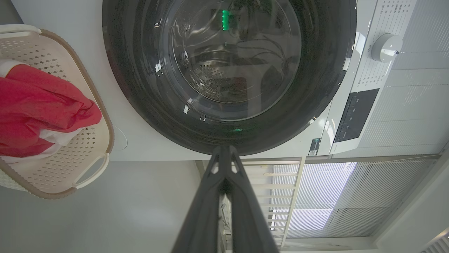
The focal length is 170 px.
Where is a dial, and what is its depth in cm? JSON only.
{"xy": [384, 47], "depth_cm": 33.4}
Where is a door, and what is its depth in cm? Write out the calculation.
Pixel: (140, 87)
Opposite edges: (115, 77), (341, 77)
Size in the image = 341 - 115 = 226 px
Real size: about 48.2 cm
Distance = focal length * real size / size in the image = 170 * 48.2 / 226 = 36.3 cm
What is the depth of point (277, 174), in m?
1.700
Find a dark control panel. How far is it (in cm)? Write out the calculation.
Pixel: (354, 116)
Opposite edges: (344, 141), (364, 90)
Size in the image = sqrt((364 - 344)^2 + (141 - 90)^2) = 55 px
Real size: about 14.8 cm
Distance = focal length * real size / size in the image = 170 * 14.8 / 55 = 45.7 cm
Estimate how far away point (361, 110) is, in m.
0.430
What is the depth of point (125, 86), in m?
0.388
